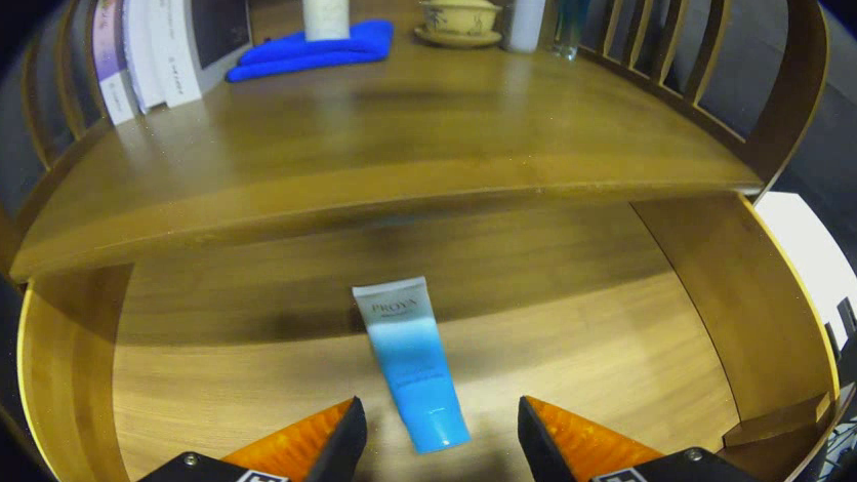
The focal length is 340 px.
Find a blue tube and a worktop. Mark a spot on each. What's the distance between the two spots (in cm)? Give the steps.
Blue tube: at (412, 363), depth: about 16.8 cm
Worktop: at (390, 137), depth: about 13.7 cm
Offset across the image: about 12.3 cm
Depth offset = 16.8 - 13.7 = 3.1 cm
Total distance = sqrt(offset across the image^2 + depth offset^2) = sqrt(12.3^2 + 3.1^2) = 12.7 cm
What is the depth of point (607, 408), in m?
0.176
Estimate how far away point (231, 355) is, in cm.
18.7
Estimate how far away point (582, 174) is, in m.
0.128
